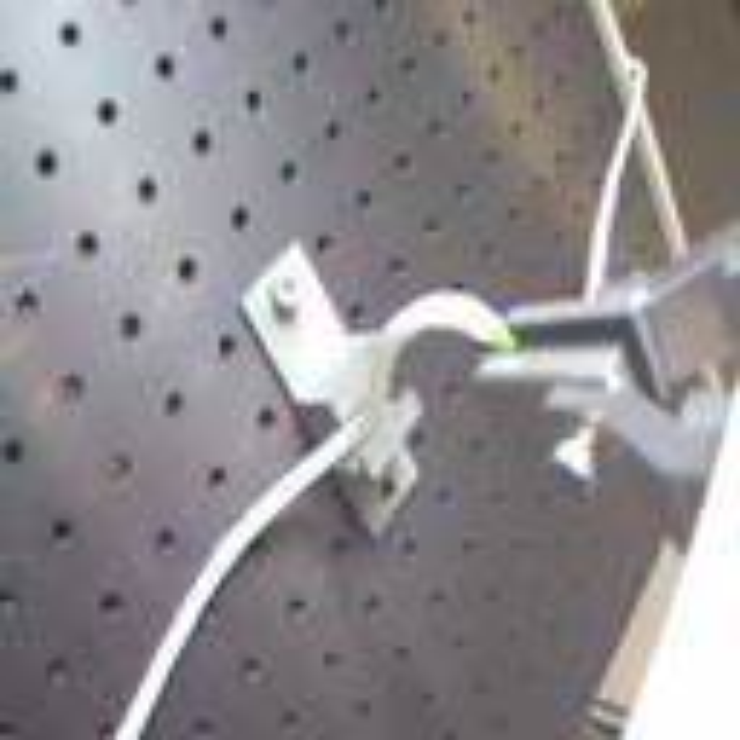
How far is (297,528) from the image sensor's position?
0.221 metres

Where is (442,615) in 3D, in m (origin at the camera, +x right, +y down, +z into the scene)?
(0.030, 0.080, 0.261)

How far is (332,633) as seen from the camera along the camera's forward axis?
22.8 cm

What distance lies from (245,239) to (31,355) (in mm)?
80

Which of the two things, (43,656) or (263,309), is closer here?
(43,656)

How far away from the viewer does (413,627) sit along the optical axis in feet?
0.826

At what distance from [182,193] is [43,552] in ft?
0.329

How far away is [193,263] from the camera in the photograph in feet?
0.662

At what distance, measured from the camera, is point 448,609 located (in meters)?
0.263

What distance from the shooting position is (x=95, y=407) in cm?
17.9

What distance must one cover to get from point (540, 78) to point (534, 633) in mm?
223

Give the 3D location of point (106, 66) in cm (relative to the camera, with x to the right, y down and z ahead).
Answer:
(-9.0, -7.8, 18.1)

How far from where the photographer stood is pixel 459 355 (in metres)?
0.268

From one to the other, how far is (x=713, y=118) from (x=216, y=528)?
0.412 meters

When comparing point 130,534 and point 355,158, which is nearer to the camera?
point 130,534

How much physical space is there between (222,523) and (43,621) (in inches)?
2.63

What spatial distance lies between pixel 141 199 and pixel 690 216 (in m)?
0.402

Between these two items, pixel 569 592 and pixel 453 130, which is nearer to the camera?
pixel 453 130

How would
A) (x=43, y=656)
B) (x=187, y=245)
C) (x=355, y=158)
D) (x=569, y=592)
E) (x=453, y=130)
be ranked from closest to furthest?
(x=43, y=656) → (x=187, y=245) → (x=355, y=158) → (x=453, y=130) → (x=569, y=592)

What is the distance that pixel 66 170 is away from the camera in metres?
0.174

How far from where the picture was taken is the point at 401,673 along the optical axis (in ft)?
0.814

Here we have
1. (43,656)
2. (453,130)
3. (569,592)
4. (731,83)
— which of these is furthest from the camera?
(731,83)

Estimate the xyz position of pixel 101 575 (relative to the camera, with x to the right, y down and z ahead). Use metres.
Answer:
(-0.089, 0.049, 0.179)
